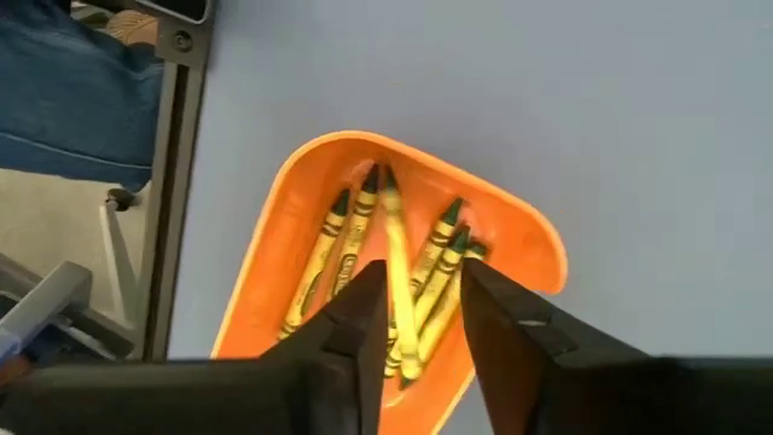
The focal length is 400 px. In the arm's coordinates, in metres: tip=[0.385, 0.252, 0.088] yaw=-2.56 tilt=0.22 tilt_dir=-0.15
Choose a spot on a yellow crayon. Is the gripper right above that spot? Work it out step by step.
Yellow crayon: pixel (447, 260)
Going straight down, the gripper lands at: (436, 220)
Offset right in the picture: about 0.006 m
Offset up in the picture: about -0.018 m
Picture right, in the arm's axes = (cos(yaw), sin(yaw)) = (cos(-2.56), sin(-2.56)) = (-0.836, -0.549)
Picture up, in the arm's axes = (-sin(yaw), cos(yaw)) = (0.549, -0.836)
Move = offset right * picture right + offset up * picture up = 0.006 * (-0.836, -0.549) + (-0.018) * (0.549, -0.836) = (-0.015, 0.012) m
New position = tip + move = (0.385, 0.252) + (-0.015, 0.012) = (0.370, 0.264) m
Distance to move = sqrt((-0.015)^2 + 0.012^2) = 0.019 m
Lined up (within 0.02 m)? 0.019 < 0.02, so yes
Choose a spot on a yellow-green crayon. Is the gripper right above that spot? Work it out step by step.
Yellow-green crayon: pixel (336, 216)
Going straight down, the gripper lands at: (436, 220)
Offset right in the picture: about -0.046 m
Offset up in the picture: about 0.001 m
Picture right, in the arm's axes = (cos(yaw), sin(yaw)) = (cos(-2.56), sin(-2.56)) = (-0.836, -0.549)
Picture up, in the arm's axes = (-sin(yaw), cos(yaw)) = (0.549, -0.836)
Move = offset right * picture right + offset up * picture up = -0.046 * (-0.836, -0.549) + 0.001 * (0.549, -0.836) = (0.039, 0.024) m
New position = tip + move = (0.385, 0.252) + (0.039, 0.024) = (0.424, 0.276) m
Distance to move = sqrt(0.039^2 + 0.024^2) = 0.046 m
Lined up (within 0.02 m)? 0.046 >= 0.02, so no
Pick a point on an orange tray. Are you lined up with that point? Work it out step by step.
Orange tray: pixel (529, 245)
Going straight down, the gripper lands at: (436, 220)
Offset right in the picture: about 0.037 m
Offset up in the picture: about -0.003 m
Picture right, in the arm's axes = (cos(yaw), sin(yaw)) = (cos(-2.56), sin(-2.56)) = (-0.836, -0.549)
Picture up, in the arm's axes = (-sin(yaw), cos(yaw)) = (0.549, -0.836)
Move = offset right * picture right + offset up * picture up = 0.037 * (-0.836, -0.549) + (-0.003) * (0.549, -0.836) = (-0.033, -0.018) m
New position = tip + move = (0.385, 0.252) + (-0.033, -0.018) = (0.352, 0.234) m
Distance to move = sqrt((-0.033)^2 + (-0.018)^2) = 0.038 m
Lined up (within 0.02 m)? 0.038 >= 0.02, so no
